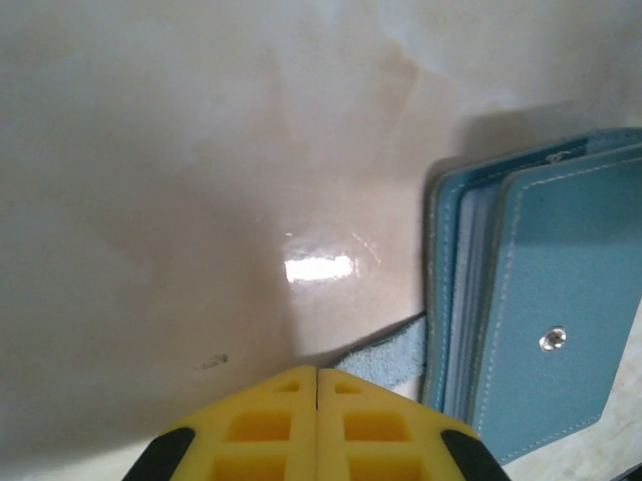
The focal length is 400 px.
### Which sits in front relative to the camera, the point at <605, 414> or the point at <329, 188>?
the point at <329, 188>

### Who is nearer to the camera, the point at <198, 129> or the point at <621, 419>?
the point at <198, 129>

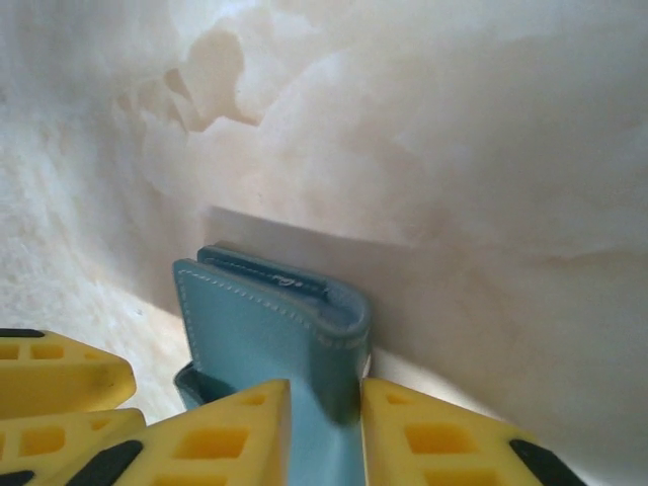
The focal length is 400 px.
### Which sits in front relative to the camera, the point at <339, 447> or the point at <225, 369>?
the point at <339, 447>

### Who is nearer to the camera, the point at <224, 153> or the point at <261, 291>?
the point at <261, 291>

